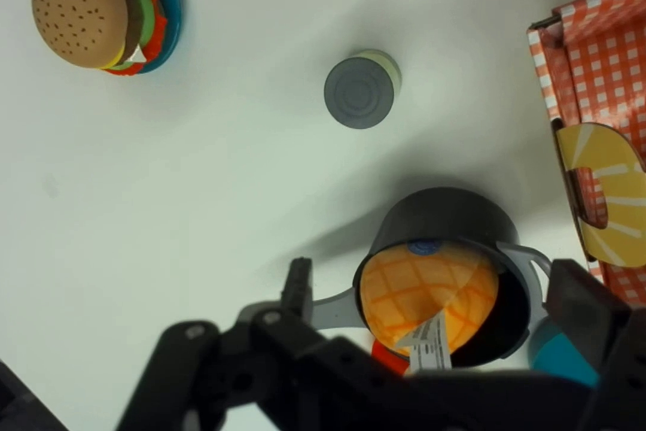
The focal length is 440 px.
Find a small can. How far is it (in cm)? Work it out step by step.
Location: (358, 93)
Endpoints: (338, 63), (388, 113)
Span in the image = √((388 − 338)² + (113 − 63)²) = 71 px
True span ≈ 4.2 cm
Distance = focal length × true span / span in the image = 440 × 4.2 / 71 = 26.0 cm
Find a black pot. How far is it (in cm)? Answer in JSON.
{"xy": [444, 212], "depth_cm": 29.1}
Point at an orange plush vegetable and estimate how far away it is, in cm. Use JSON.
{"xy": [426, 282], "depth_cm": 25.7}
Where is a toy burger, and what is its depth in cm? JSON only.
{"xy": [82, 29], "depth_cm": 28.1}
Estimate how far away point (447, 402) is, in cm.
8.1
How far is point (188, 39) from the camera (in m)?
0.337
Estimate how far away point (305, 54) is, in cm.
32.6
